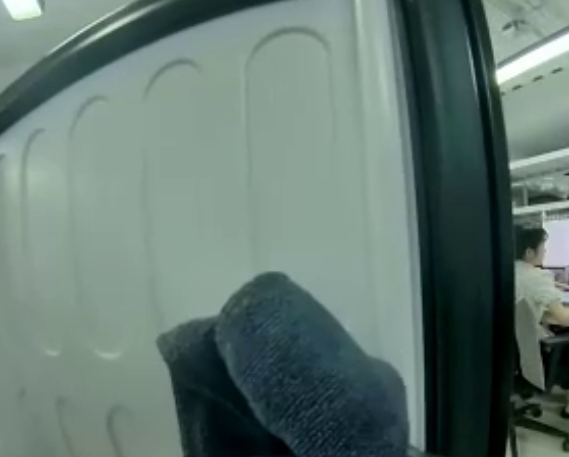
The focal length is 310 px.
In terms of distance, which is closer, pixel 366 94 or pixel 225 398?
pixel 225 398

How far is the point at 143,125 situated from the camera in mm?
163

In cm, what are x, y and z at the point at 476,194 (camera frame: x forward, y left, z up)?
(9.8, -6.7, 1.5)

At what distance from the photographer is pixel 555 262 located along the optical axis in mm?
1748

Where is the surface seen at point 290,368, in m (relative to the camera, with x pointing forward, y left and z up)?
(0.080, -0.001, -0.038)

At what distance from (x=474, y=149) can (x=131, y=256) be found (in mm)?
165

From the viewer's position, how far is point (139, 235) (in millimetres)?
160

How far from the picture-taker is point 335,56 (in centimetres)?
12.9

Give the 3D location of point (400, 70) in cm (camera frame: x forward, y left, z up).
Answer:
(11.1, -4.2, 6.3)

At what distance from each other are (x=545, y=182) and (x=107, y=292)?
3.825 metres

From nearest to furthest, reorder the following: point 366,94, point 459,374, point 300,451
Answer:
1. point 300,451
2. point 459,374
3. point 366,94

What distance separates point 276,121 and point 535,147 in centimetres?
404.8

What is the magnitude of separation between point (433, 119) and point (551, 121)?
376.3 cm

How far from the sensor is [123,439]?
0.162m

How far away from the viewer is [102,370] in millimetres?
167

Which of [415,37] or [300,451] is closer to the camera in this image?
[300,451]

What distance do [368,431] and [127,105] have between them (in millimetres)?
192

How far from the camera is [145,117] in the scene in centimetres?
16.3

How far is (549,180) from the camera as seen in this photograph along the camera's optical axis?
102.99 inches

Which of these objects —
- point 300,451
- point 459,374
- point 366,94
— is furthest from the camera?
point 366,94

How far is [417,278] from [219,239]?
8.7cm

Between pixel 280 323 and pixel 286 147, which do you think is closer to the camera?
pixel 280 323

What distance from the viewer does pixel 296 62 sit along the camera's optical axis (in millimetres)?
136
